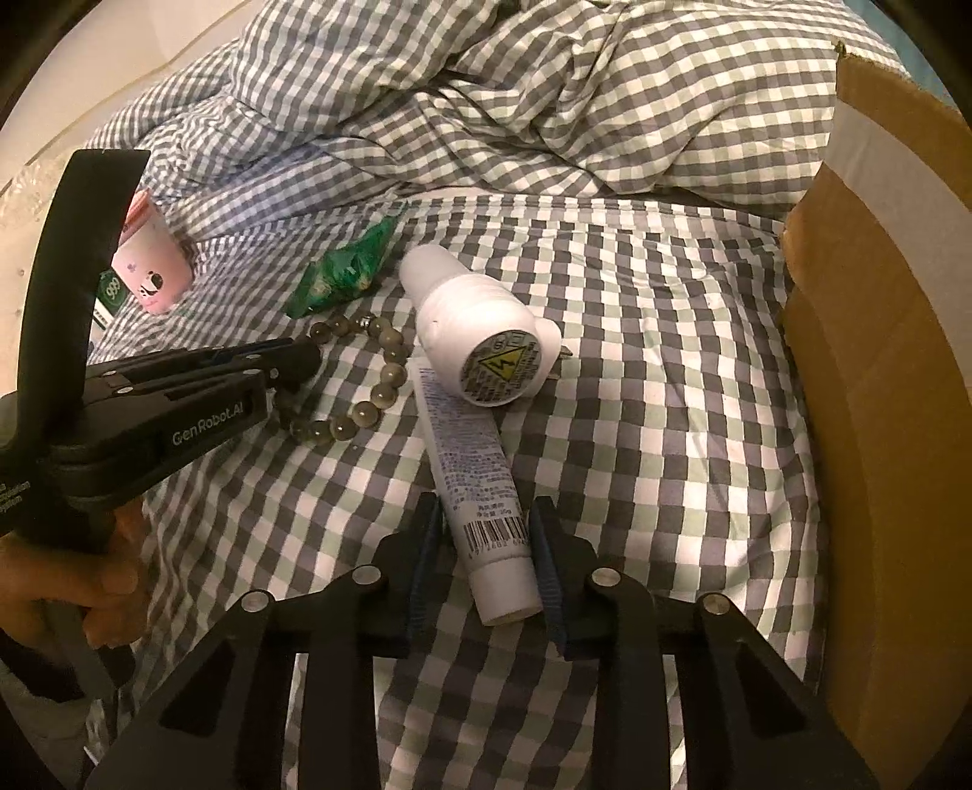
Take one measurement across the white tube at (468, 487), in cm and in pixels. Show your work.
True span ≈ 2.4 cm
Opposite edges: (440, 497), (511, 474)
Apparent span = sqrt((511 - 440)^2 + (497 - 474)^2) = 75 px
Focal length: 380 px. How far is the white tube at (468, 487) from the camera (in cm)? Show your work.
Depth = focal length * true span / apparent span = 380 * 2.4 / 75 = 12.2 cm
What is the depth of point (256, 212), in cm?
29.2
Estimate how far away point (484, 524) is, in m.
0.105
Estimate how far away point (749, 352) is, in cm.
14.2
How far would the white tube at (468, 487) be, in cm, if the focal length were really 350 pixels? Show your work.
Depth = focal length * true span / apparent span = 350 * 2.4 / 75 = 11.2 cm
